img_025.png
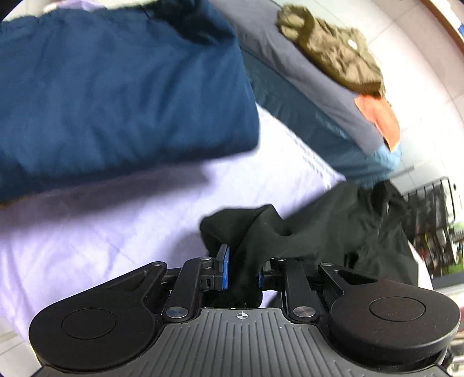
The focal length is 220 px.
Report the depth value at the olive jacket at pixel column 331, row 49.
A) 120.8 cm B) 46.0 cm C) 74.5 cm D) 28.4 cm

C

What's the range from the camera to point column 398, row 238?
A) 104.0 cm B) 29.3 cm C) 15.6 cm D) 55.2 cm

D

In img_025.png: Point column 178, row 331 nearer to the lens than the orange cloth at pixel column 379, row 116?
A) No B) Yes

B

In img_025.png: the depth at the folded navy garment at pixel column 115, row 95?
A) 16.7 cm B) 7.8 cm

A

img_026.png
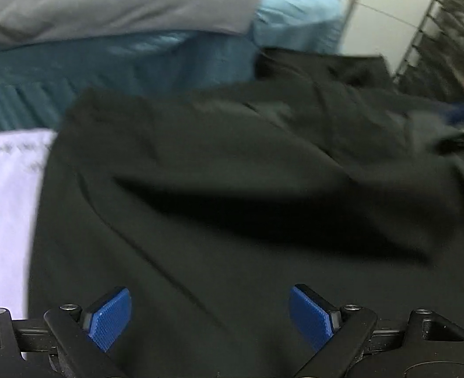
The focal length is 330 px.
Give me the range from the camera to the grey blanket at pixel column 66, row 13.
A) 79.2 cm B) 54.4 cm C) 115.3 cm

B

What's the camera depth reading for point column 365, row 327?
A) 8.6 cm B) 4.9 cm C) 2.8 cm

A

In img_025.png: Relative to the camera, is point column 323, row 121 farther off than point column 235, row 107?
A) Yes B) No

A

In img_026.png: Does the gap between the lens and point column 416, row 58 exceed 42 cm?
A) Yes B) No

A

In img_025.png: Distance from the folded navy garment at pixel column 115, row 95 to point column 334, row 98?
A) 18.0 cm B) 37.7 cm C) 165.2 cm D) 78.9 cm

D

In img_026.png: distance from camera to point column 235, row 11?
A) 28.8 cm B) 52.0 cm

B

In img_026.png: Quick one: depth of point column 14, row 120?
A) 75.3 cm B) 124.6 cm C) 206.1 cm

A

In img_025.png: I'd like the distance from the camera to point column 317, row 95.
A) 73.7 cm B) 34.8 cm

A

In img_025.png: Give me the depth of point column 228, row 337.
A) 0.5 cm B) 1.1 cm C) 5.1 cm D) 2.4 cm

C

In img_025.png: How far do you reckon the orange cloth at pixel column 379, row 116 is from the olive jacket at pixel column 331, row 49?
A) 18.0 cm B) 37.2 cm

B

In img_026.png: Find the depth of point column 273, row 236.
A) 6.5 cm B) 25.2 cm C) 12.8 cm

B

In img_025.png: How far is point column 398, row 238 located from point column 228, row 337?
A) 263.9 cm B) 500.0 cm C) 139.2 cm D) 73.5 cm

D

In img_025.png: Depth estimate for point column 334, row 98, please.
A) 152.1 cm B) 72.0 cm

B

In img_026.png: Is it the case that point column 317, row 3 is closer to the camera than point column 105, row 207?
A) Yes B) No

B

